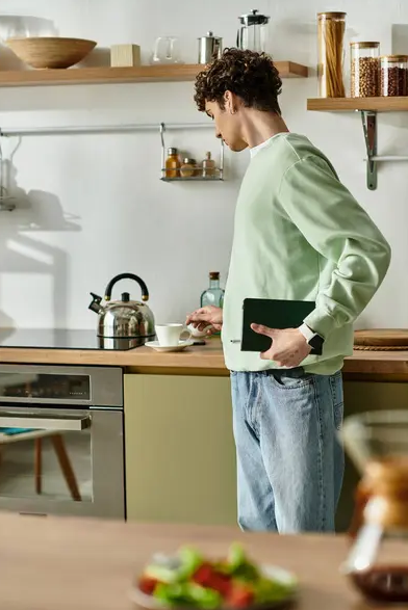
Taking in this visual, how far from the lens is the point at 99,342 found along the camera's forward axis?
3339 mm

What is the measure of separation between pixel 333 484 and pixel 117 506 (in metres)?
0.84

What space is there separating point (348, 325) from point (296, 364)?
0.23 m

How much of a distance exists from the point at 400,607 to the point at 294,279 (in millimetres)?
1333

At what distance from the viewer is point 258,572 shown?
1.20 meters

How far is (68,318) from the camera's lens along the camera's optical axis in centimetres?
382

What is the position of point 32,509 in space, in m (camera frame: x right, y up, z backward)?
(-0.55, -0.66, -3.25)

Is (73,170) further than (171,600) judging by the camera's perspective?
Yes

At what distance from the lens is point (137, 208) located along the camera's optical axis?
147 inches

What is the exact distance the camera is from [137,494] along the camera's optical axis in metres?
3.16

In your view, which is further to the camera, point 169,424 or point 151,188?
point 151,188

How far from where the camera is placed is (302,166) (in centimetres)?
238

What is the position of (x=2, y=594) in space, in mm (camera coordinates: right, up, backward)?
(-238, -344, -1198)

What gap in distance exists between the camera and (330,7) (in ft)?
11.6

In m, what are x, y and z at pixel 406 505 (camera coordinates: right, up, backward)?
(0.22, -0.22, -1.09)

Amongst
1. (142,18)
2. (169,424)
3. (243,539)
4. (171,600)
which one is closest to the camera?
(171,600)

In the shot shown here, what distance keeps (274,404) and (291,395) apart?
0.06 meters

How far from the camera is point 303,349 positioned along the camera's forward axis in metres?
2.29

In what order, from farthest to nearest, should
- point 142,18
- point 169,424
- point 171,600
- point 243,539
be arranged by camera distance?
point 142,18 → point 169,424 → point 243,539 → point 171,600

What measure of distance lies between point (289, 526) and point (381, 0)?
1904 mm

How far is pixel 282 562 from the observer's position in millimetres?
1290

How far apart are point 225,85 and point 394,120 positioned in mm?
1130

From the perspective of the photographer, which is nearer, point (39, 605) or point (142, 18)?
point (39, 605)
